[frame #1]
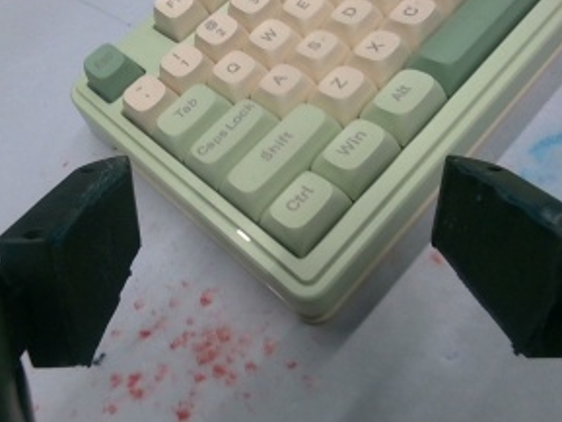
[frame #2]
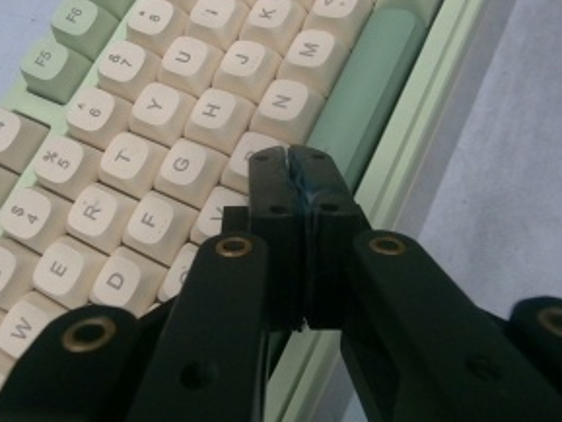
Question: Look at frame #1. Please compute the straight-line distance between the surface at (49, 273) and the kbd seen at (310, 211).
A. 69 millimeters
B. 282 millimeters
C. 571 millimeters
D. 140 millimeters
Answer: A. 69 millimeters

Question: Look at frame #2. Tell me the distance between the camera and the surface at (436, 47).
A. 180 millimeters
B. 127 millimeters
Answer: B. 127 millimeters

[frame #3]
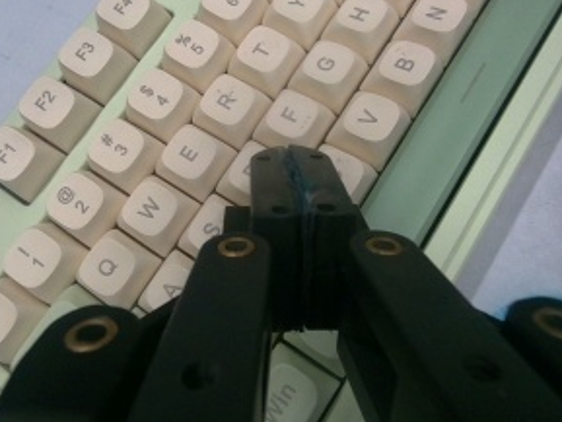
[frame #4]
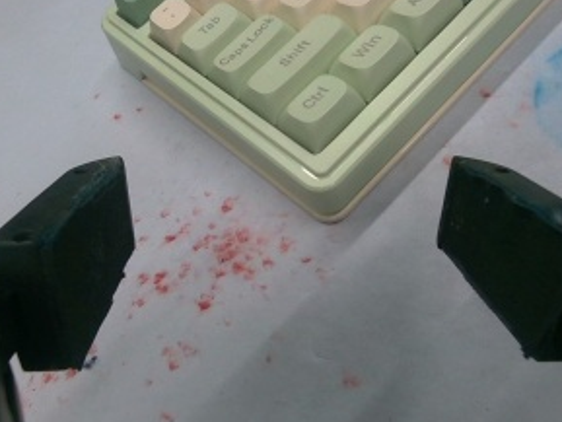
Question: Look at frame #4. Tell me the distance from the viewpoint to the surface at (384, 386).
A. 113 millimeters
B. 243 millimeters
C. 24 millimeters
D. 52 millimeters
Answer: A. 113 millimeters

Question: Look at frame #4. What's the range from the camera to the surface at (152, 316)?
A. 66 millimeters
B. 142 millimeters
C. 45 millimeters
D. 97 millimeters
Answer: B. 142 millimeters

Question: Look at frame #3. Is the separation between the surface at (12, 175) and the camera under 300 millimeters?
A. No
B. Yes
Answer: B. Yes

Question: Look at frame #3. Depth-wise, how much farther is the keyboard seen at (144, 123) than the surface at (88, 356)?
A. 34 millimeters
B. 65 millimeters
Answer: B. 65 millimeters

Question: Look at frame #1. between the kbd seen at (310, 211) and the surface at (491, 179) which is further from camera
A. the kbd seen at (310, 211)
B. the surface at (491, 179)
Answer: A. the kbd seen at (310, 211)

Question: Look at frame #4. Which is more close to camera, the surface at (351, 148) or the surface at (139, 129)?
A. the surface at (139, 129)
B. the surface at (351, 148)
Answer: B. the surface at (351, 148)

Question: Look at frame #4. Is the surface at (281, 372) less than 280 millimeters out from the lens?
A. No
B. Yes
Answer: B. Yes

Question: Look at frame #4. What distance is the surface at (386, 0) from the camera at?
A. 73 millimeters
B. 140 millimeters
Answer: B. 140 millimeters

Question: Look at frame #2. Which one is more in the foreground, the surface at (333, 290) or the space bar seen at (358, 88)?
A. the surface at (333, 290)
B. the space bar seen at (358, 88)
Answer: A. the surface at (333, 290)

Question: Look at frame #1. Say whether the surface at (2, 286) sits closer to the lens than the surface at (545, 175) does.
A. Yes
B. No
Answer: A. Yes

